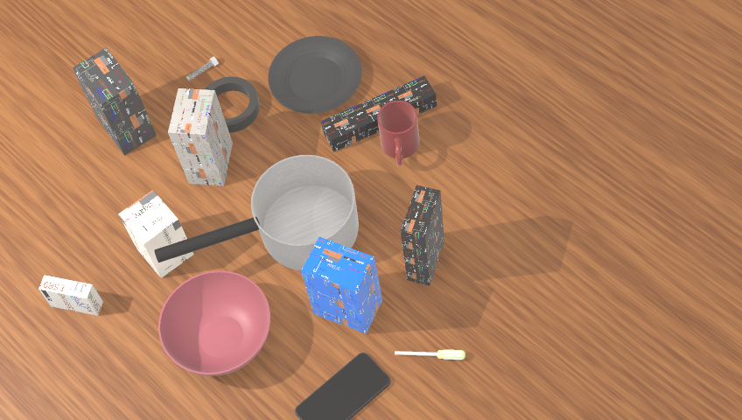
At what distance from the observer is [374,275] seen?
1987mm

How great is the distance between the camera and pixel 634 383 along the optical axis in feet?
6.494

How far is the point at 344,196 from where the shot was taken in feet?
7.153

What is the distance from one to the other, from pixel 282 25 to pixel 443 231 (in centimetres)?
55.0

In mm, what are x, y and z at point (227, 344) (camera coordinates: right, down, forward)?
(-230, 216, 2066)

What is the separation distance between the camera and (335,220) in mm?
2160

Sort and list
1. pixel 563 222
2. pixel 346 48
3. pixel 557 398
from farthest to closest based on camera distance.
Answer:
1. pixel 346 48
2. pixel 563 222
3. pixel 557 398

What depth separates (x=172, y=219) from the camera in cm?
204.9

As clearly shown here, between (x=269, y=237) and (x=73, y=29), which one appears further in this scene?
(x=73, y=29)

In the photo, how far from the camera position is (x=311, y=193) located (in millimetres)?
2190

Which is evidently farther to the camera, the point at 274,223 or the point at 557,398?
the point at 274,223

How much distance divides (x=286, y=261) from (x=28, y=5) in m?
0.782

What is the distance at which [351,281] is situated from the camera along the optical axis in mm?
1931

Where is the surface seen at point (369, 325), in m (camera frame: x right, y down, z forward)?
(-0.002, 0.185, 2.059)

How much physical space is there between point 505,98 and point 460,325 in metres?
0.441

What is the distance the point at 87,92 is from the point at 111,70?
0.068 metres

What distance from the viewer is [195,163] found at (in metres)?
2.158
